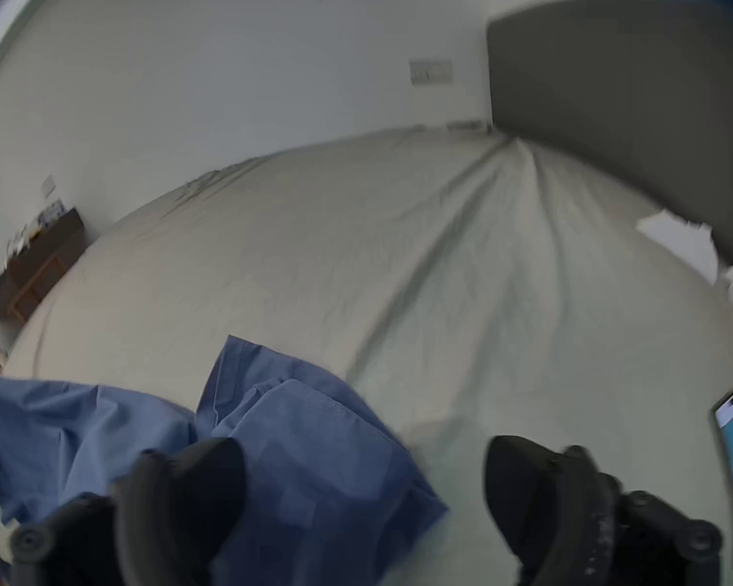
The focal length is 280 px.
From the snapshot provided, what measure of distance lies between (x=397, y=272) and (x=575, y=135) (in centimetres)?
70.4

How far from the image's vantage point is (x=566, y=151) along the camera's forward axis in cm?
57.8

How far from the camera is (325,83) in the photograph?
882 millimetres

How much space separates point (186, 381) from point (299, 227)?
26.6 cm

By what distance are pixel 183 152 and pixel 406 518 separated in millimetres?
1428

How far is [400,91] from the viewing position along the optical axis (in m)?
0.918

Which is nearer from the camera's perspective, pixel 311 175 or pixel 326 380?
pixel 326 380

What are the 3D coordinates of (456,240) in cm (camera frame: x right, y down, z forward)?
(10.2, -6.1, 30.0)

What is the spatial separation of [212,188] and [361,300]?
0.820m

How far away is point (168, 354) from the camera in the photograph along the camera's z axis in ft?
0.792

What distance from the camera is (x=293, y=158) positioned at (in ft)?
2.771

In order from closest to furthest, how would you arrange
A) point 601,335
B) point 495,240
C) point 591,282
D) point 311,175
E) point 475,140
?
point 601,335 → point 591,282 → point 495,240 → point 311,175 → point 475,140

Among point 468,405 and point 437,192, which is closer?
point 468,405

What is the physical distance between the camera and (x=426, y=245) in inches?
11.83

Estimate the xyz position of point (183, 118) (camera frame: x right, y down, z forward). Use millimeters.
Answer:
(-789, -771, 870)

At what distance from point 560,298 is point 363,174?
457 millimetres

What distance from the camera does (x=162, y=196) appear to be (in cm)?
105.9

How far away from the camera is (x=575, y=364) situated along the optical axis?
16.0 cm

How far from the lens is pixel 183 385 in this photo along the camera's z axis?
20.8cm

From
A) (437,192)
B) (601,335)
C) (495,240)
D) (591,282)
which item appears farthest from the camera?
(437,192)

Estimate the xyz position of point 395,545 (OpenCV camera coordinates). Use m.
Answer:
(0.018, 0.159, 0.124)

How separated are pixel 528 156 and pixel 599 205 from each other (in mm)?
277
